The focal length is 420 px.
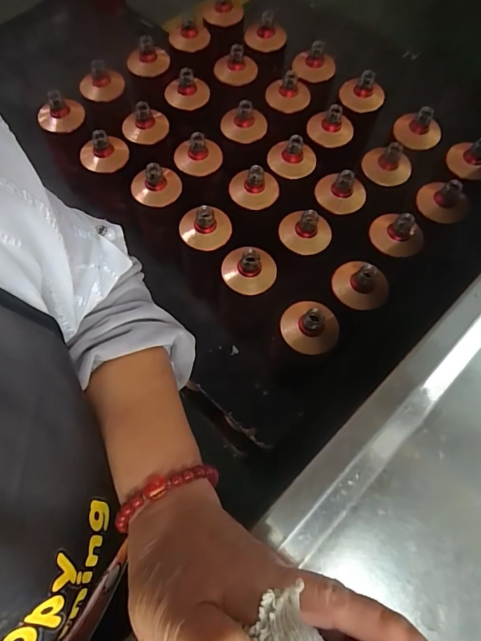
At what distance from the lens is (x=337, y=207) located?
680 mm

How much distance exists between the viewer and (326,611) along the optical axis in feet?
0.58

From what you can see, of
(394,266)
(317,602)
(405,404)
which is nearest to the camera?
(317,602)

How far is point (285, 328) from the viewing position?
59.8 centimetres

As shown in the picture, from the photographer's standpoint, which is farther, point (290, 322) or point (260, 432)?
point (260, 432)

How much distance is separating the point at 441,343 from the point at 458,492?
124 mm

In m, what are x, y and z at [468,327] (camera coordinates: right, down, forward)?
(0.206, 0.006, 0.397)

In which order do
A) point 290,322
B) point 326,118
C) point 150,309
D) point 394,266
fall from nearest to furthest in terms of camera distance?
point 150,309, point 290,322, point 394,266, point 326,118

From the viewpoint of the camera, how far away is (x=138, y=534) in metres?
0.23

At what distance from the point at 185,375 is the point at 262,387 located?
0.38 m

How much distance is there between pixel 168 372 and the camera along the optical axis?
314mm

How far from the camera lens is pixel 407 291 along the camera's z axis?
25.81 inches

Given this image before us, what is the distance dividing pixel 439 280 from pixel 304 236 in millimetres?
207

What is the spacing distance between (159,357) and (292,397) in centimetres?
44.3

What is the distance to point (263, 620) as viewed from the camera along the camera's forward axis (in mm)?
156

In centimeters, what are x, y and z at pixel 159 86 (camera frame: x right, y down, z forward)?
(-14.9, -42.6, 77.2)

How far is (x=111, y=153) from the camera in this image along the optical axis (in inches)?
27.26

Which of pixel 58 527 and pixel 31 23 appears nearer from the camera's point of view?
pixel 58 527

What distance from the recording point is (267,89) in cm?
78.2

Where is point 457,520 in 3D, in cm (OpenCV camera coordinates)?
(17.2, 15.9, 34.5)

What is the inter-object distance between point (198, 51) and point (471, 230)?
0.60 metres

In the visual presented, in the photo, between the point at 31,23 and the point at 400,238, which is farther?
the point at 31,23

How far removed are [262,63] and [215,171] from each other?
0.27 meters
